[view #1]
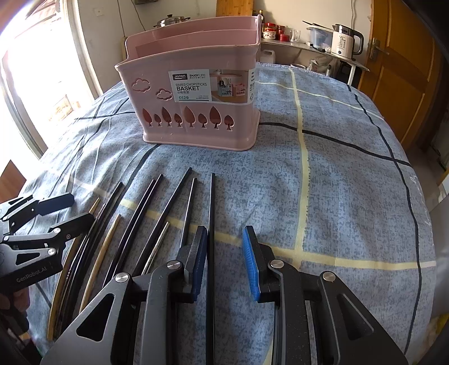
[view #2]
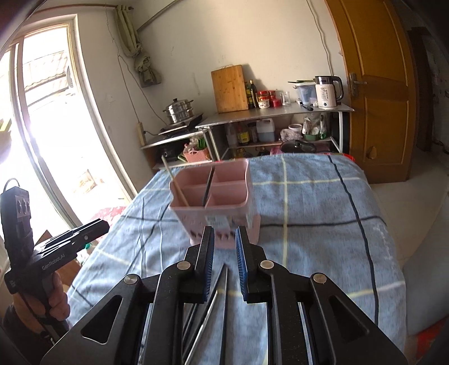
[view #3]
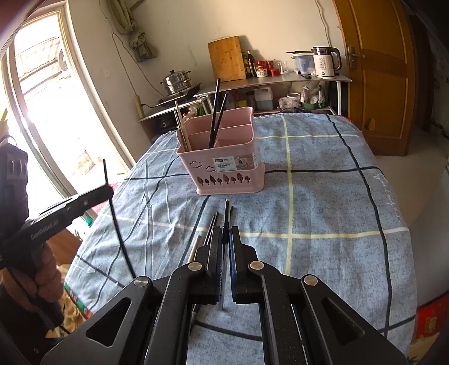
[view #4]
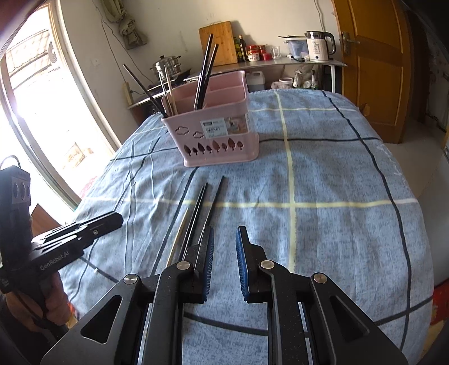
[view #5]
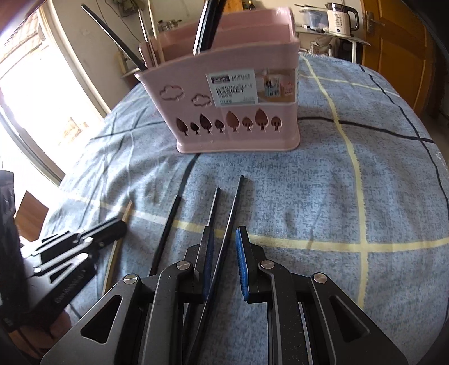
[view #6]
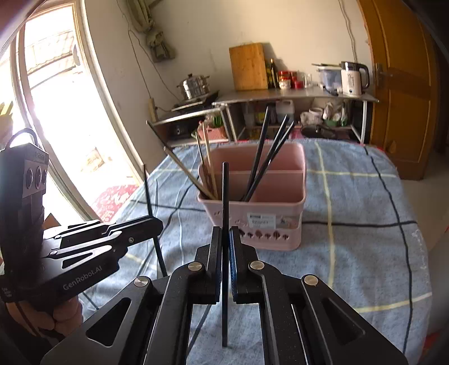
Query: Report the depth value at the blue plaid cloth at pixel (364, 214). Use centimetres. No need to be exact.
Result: 25
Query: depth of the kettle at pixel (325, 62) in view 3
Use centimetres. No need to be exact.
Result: 76
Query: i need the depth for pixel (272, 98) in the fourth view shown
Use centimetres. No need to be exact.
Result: 46
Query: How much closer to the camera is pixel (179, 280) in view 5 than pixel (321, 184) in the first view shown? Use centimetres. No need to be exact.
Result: 7
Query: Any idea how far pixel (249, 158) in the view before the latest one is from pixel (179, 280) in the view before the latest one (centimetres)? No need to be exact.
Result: 13
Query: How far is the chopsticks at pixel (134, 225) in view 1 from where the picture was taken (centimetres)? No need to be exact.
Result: 13
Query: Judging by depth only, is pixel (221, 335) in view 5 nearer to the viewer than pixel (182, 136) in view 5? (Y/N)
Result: Y.
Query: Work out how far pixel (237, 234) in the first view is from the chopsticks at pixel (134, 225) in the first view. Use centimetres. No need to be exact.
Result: 9
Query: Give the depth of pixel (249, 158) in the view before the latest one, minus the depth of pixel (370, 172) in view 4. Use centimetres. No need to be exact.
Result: -3
